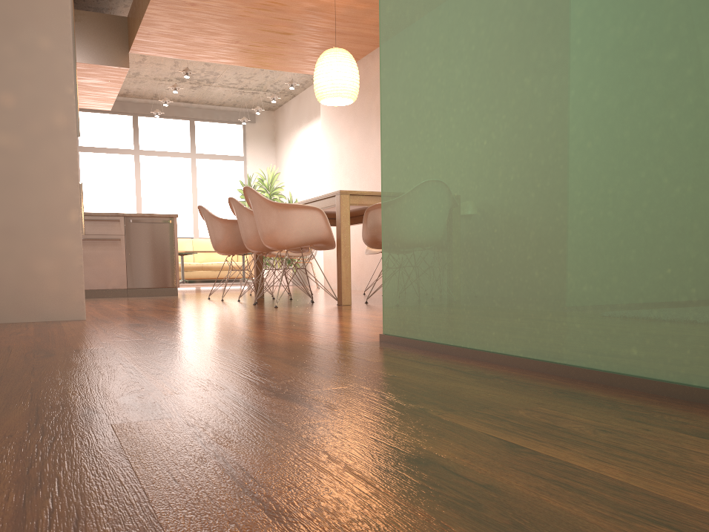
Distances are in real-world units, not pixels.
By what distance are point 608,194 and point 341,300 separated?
11.0 feet

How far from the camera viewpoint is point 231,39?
7425 millimetres

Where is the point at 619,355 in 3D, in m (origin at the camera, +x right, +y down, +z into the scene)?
(0.54, 0.18, 1.34)

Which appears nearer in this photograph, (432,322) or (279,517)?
(279,517)

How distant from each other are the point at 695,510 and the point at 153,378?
1209 millimetres

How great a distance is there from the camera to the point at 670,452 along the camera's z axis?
2.79 feet

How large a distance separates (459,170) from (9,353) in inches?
59.6

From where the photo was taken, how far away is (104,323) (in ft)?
10.7

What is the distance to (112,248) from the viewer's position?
6.96 meters

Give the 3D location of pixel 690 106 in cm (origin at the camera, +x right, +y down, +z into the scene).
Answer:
(60, -28, 121)

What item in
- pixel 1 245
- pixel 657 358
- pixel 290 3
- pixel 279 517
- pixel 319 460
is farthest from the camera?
pixel 290 3

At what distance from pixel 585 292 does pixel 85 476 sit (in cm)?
107

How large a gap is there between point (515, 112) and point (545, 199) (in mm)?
245

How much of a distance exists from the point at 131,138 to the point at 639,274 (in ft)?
38.9

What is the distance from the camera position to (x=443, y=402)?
3.94 feet

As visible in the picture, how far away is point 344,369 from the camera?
1632mm

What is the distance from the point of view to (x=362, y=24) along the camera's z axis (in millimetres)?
7052

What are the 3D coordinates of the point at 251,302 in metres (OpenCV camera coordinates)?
(-0.85, 0.30, 5.40)

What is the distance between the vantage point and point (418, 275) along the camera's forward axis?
80.5 inches

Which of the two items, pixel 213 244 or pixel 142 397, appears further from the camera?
pixel 213 244

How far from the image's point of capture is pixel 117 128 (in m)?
11.9

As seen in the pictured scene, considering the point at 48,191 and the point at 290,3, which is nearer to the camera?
the point at 48,191

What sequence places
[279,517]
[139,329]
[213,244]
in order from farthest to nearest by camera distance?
[213,244], [139,329], [279,517]
